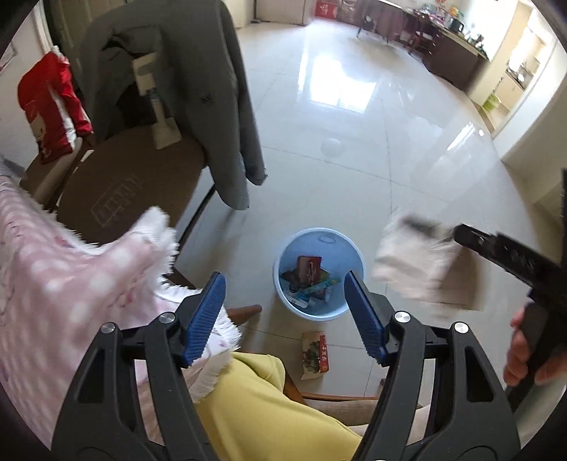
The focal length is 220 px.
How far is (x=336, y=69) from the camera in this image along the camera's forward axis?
4.951ft

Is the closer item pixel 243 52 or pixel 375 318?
pixel 375 318

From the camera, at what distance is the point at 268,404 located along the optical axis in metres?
0.211

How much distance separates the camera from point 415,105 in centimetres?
142.0

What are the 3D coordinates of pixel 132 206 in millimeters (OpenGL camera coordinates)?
(-337, 28, -400)

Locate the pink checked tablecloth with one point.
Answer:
(71, 270)

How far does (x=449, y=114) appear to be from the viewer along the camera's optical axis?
1477mm

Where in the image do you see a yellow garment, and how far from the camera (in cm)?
(266, 407), 20.7 cm

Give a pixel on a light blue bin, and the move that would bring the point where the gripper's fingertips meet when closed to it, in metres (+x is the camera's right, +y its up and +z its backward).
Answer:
(319, 307), offset (0.118, -0.264, -0.564)

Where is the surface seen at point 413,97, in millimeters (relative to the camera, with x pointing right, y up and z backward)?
(1145, 1080, -1476)

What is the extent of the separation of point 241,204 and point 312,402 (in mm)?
624

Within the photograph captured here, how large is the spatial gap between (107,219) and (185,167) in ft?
0.739

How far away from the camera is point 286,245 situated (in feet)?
1.840

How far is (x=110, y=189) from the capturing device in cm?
41.2

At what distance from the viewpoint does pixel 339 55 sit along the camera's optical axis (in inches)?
66.11

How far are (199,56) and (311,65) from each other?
1619 millimetres

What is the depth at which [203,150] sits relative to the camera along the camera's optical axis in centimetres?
49.4

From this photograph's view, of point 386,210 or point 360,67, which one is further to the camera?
point 360,67

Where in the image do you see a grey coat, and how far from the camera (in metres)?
(198, 89), 0.348 metres

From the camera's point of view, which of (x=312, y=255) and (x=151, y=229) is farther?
(x=312, y=255)

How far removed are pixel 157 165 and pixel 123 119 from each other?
0.935ft
